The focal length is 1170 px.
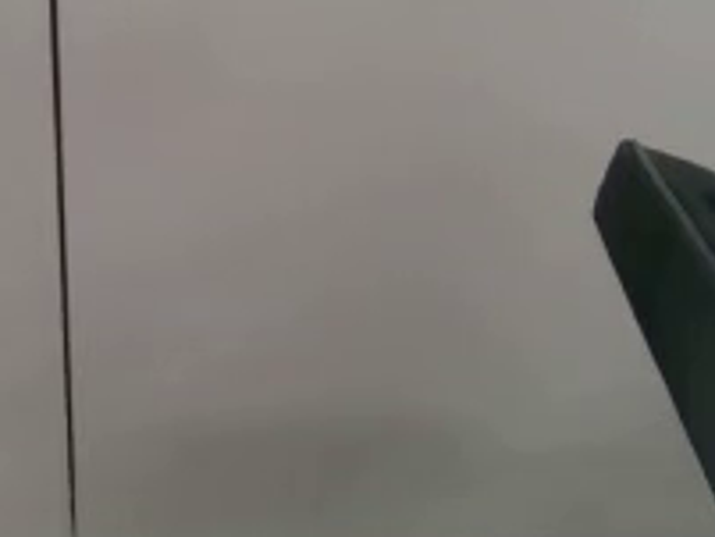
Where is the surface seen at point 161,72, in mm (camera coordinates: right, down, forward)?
(-73, -73, 422)

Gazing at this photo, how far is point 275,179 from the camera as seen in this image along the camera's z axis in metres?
0.475

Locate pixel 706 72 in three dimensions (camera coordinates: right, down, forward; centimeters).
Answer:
(12.9, -7.6, 48.1)

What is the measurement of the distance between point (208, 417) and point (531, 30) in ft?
0.858

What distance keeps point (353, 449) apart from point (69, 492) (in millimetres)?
157

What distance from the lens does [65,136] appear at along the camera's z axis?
43.6cm

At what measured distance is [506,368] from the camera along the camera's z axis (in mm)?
607

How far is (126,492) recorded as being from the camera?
2.078ft

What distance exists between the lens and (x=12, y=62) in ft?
1.328

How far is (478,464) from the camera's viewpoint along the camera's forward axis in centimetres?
67.1

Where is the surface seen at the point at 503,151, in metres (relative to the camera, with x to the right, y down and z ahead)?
(0.055, -0.048, 0.489)

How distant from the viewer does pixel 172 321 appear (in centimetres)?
53.0

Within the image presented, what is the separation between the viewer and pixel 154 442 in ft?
1.976

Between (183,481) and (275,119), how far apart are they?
0.858ft

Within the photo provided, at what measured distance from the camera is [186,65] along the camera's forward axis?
0.422 metres
